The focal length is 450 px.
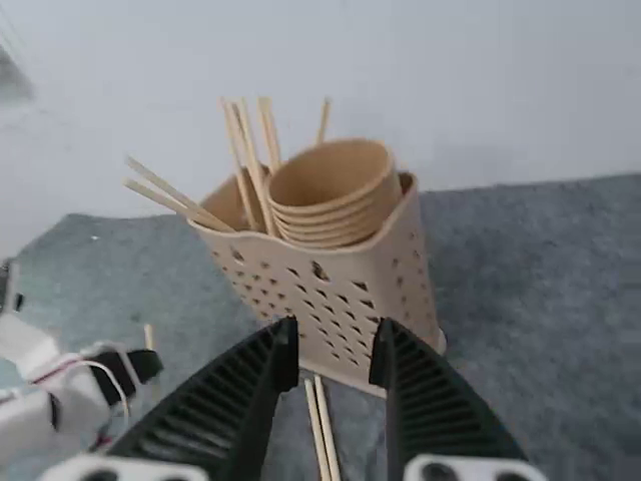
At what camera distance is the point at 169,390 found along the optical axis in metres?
0.390

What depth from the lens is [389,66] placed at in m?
0.446

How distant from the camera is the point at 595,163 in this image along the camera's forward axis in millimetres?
449

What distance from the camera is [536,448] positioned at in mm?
278

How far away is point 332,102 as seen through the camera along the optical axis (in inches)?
19.13

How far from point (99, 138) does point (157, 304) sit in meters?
0.261

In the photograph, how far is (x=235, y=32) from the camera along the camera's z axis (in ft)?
1.501

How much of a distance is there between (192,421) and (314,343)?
25.7 centimetres

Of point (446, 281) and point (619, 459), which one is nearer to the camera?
point (619, 459)

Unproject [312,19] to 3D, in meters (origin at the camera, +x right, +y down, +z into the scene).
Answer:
(-0.017, -0.211, 0.432)

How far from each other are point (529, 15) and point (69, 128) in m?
0.552

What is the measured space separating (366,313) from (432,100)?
0.277 metres

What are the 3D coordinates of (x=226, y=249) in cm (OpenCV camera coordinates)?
(-7.0, 0.5, 30.2)

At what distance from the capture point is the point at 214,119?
0.537 metres

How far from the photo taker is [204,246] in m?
0.534

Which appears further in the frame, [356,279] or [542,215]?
[542,215]

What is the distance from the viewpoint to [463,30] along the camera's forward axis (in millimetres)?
407

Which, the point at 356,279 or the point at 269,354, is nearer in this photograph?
the point at 269,354

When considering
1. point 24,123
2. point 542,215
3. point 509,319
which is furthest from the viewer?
point 24,123

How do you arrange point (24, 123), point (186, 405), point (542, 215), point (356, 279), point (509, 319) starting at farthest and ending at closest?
1. point (24, 123)
2. point (542, 215)
3. point (509, 319)
4. point (356, 279)
5. point (186, 405)

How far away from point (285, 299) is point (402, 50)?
27.1cm

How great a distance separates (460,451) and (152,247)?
1.784 ft

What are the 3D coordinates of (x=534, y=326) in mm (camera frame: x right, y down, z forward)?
(152, 63, 340)
